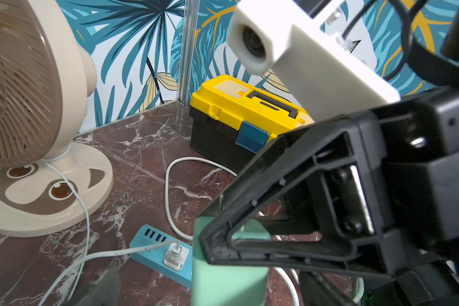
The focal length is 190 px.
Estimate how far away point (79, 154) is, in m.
0.43
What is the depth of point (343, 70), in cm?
9.1
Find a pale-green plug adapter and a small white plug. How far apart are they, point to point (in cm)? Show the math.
Pale-green plug adapter: pixel (226, 286), depth ≈ 9.5 cm
Small white plug: pixel (173, 256), depth ≈ 31.2 cm
Gap across the image ≈ 10.7 cm
Depth gap = 31.2 − 9.5 = 21.7 cm
Total distance = √(gap across the image² + depth gap²) = √(10.7² + 21.7²) = 24.2 cm
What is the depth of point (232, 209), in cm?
8.8
